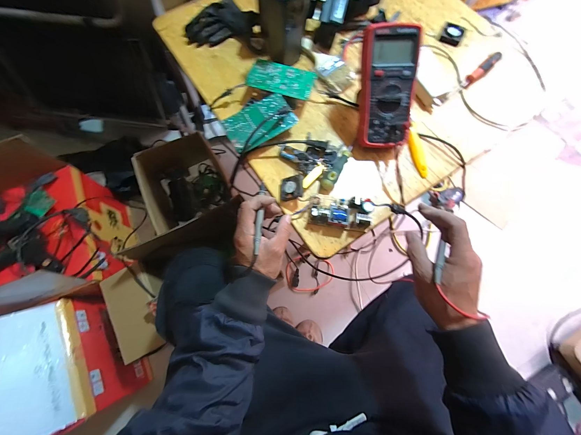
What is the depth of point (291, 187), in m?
0.411
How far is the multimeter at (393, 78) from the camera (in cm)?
40.9
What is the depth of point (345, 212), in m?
0.388
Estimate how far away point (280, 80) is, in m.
0.472
